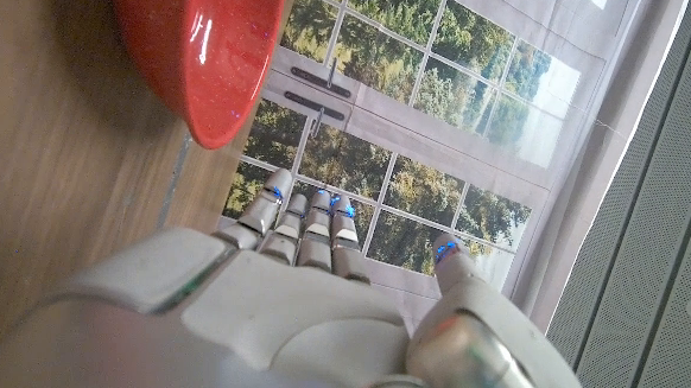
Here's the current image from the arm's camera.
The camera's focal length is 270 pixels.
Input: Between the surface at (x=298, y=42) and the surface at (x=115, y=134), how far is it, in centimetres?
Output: 43.6 centimetres
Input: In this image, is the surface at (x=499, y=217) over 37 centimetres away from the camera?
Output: yes
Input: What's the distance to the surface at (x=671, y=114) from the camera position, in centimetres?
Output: 108.8 centimetres
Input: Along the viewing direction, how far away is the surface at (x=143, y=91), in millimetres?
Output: 191 millimetres
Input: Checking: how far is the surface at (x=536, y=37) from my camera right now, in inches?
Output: 24.1 inches
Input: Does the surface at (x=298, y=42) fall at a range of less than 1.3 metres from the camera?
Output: yes
